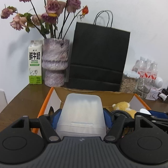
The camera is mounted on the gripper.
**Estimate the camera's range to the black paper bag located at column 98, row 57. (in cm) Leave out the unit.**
42.5

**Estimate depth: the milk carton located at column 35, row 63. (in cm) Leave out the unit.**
44.1

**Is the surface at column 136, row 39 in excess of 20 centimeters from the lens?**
yes

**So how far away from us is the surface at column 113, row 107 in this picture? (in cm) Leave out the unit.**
33.2

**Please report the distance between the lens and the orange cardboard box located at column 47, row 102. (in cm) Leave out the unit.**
24.7

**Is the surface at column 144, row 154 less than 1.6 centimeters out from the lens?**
no

